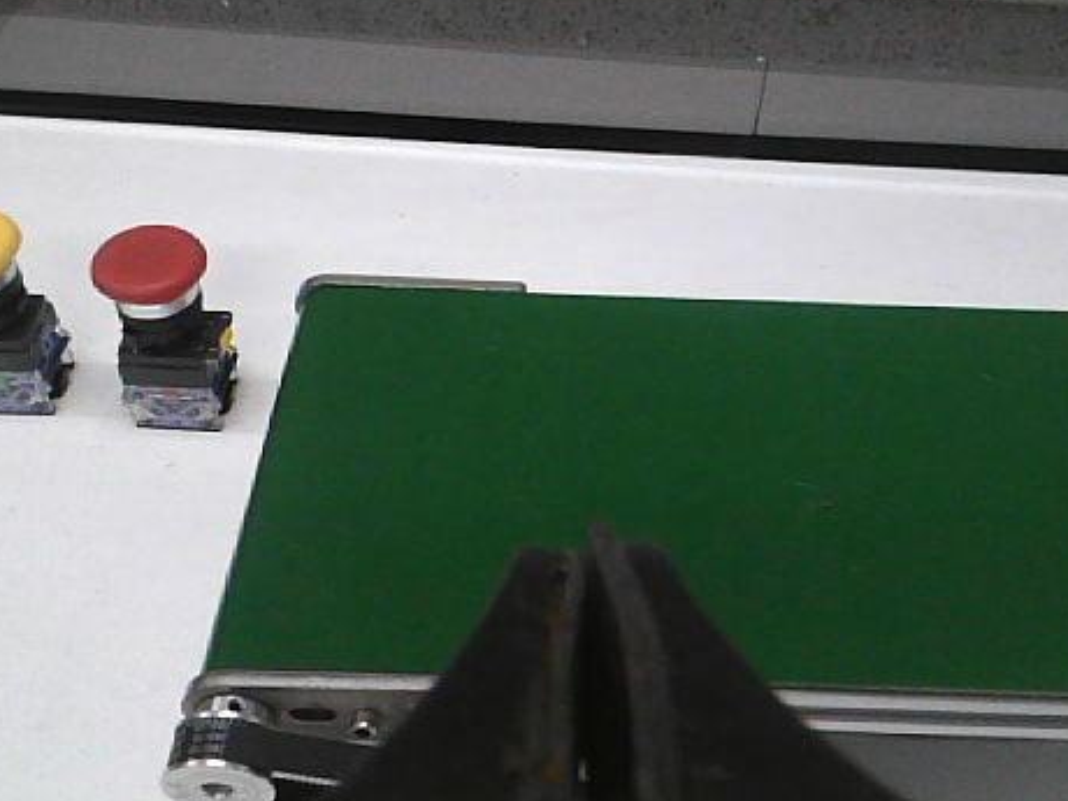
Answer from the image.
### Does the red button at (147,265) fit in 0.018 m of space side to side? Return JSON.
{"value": false}

